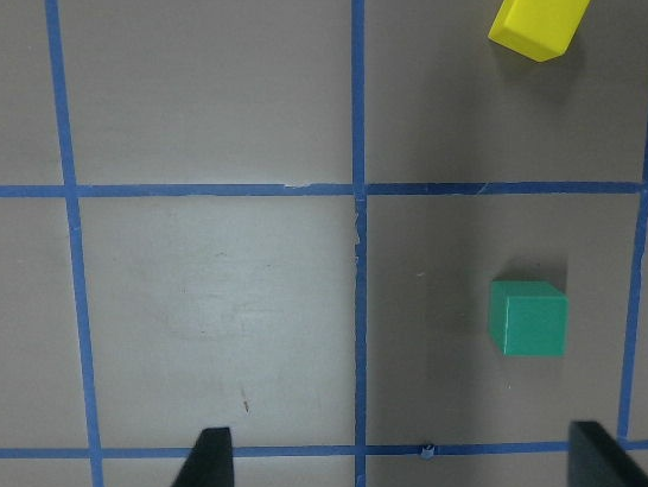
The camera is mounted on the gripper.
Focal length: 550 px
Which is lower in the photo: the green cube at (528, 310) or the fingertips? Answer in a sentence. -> The fingertips are lower in the photo.
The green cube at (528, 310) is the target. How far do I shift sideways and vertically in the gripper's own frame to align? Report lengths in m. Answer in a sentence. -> The alignment correction needed for the green cube at (528, 310) in the end effector's frame is 0.122 meters to the right and 0.029 meters down.
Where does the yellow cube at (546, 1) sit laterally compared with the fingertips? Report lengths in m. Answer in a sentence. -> The arm's lateral step to align the jaws with the yellow cube at (546, 1) is 0.121 meters to the right.
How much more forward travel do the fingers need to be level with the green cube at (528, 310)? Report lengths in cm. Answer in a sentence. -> Ignoring sideways offset, the green cube at (528, 310) is ahead of the fingertips along the gripper's pointing direction by 26.8 centimeters.
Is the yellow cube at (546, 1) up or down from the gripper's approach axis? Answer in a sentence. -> In the end effector's frame, pointing straight at the yellow cube at (546, 1) requires the gripper to move up.
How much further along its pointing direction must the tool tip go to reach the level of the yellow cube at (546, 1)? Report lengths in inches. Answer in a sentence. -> To be level with the yellow cube at (546, 1), the gripper must still advance 9.8 inches.
